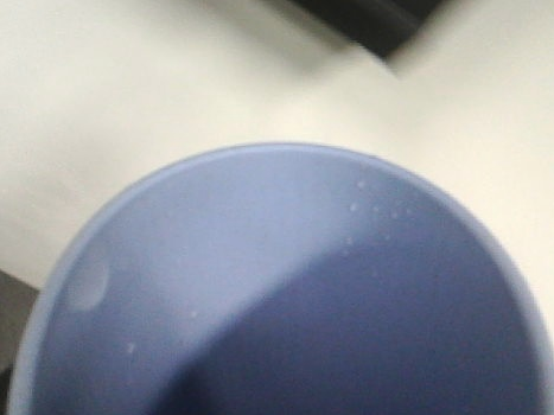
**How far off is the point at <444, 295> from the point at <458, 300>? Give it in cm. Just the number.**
0.3

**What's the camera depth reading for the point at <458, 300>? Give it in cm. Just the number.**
9.6

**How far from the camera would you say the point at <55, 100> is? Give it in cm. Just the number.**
34.1

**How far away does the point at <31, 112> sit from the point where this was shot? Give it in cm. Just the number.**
34.8

